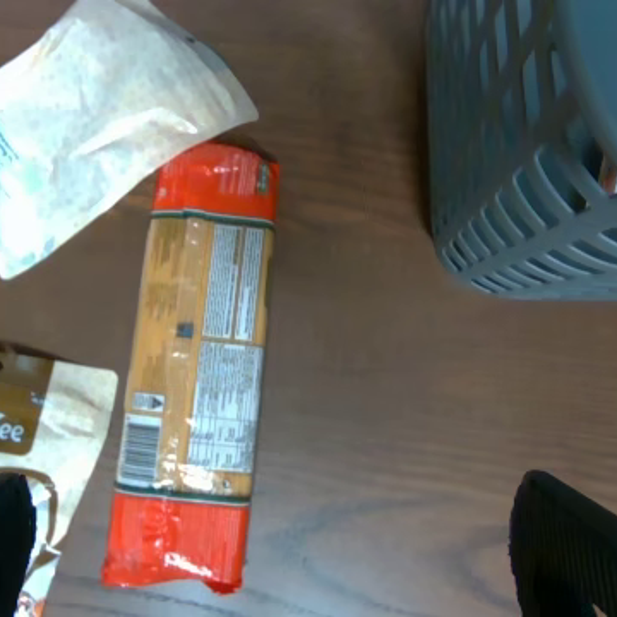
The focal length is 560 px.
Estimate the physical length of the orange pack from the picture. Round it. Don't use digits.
twenty-eight centimetres
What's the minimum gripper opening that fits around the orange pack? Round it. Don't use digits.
eight centimetres
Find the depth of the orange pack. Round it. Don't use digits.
thirty-four centimetres
